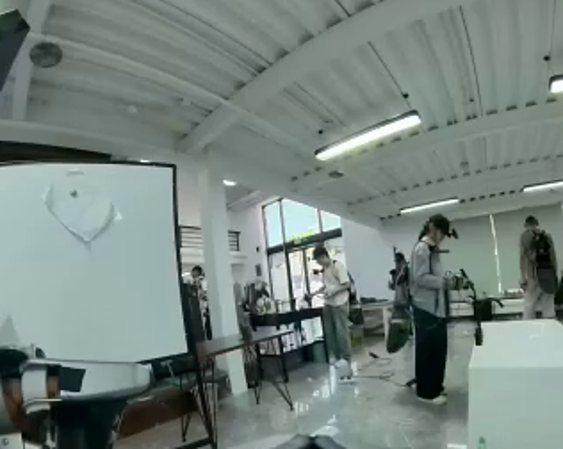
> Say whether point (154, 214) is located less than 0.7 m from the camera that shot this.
No
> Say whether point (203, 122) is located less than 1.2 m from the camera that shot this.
No
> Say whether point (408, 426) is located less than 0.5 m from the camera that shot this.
No
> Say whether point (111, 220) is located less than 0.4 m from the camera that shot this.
No
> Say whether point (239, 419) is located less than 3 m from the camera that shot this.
Yes
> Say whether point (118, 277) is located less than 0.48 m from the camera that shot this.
No
